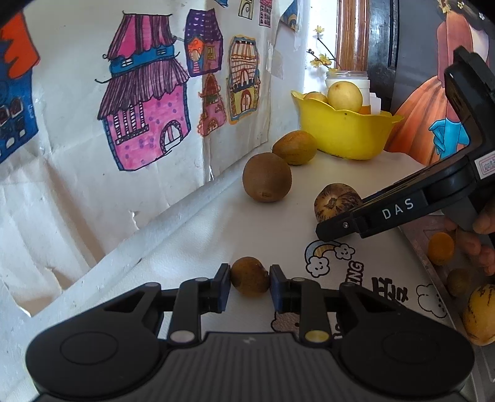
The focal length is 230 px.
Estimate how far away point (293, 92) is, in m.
0.397
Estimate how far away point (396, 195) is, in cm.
10.9
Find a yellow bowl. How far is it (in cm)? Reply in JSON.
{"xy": [348, 134], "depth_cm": 33.4}
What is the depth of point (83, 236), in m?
0.107
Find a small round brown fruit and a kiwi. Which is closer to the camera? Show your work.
Small round brown fruit: pixel (336, 198), depth: about 20.2 cm
Kiwi: pixel (267, 176), depth: about 23.8 cm
Compare the depths: 20.2 < 23.8
Closer to the camera: small round brown fruit
